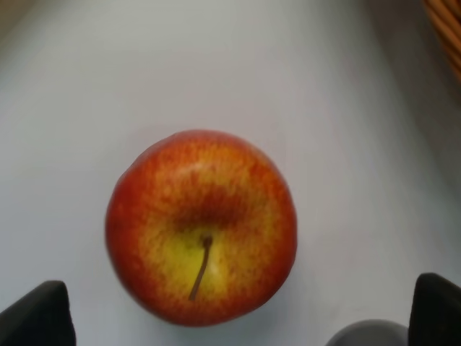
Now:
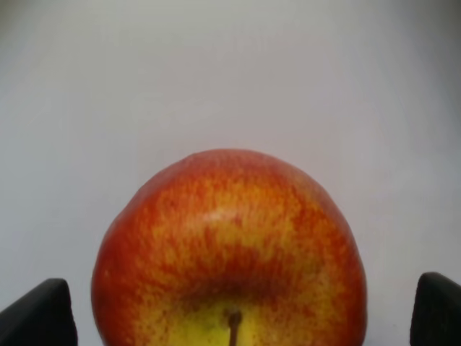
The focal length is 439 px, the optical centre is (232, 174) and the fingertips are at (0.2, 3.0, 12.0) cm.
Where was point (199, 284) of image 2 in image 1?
[185, 211]
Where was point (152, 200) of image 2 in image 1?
[154, 156]
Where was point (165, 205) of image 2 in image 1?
[164, 158]
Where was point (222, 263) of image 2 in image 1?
[202, 196]
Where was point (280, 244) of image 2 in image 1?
[240, 184]
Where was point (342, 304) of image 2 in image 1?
[279, 227]
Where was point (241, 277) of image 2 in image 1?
[214, 207]
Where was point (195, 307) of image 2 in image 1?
[181, 229]
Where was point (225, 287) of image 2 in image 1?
[202, 214]
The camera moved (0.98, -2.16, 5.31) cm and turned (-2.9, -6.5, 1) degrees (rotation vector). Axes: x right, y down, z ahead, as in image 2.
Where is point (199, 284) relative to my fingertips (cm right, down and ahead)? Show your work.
In image 1: (185, 211)
Lens distortion: small
Corrected for the turn = (185, 211) rotated by (2.9, 6.5, -1) degrees = (236, 189)
Disparity in y = 189 - 284 = -95 px
Pixels from centre = 189 - 174 = 15 px
Depth = (focal length * move down - pixels from centre * move ahead) / disparity = (439 * (-2.16) - 15 * 5.31) / (-95) = (-948.24 - 79.65) / (-95) = -1027.89 / (-95) = 10.8 cm
Right of the camera = (x - centre x) * depth / focal length = (199 - 232) * 10.8 / 439 = -0.8 cm
Down from the camera = (y - centre y) * depth / focal length = (284 - 174) * 10.8 / 439 = 2.7 cm
Offset = (right, down, depth) - fingertips = (-0.8, 2.7, 10.8) - (0.2, 3.0, 12.0) = (-1.0, -0.3, -1.2) cm
Between the fingers? yes
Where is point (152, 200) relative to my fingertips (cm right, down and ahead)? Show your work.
In image 1: (154, 156)
Lens distortion: small
Corrected for the turn = (154, 156) rotated by (2.9, 6.5, -1) degrees = (204, 135)
Disparity in y = 135 - 200 = -65 px
Pixels from centre = 135 - 174 = -39 px
Depth = (focal length * move down - pixels from centre * move ahead) / disparity = (439 * (-2.16) - (-39) * 5.31) / (-65) = (-948.24 - (-207.09)) / (-65) = -741.15 / (-65) = 11.4 cm
Right of the camera = (x - centre x) * depth / focal length = (152 - 232) * 11.4 / 439 = -2.1 cm
Down from the camera = (y - centre y) * depth / focal length = (200 - 174) * 11.4 / 439 = 0.7 cm
Offset = (right, down, depth) - fingertips = (-2.1, 0.7, 11.4) - (0.2, 3.0, 12.0) = (-2.3, -2.3, -0.6) cm
Between the fingers? no
